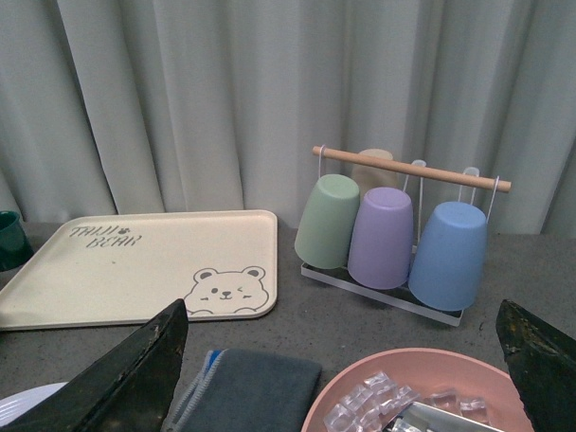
fingertip move to the pink bowl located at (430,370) (mm; count right and up and forward as positive)	(+100, -199, +139)
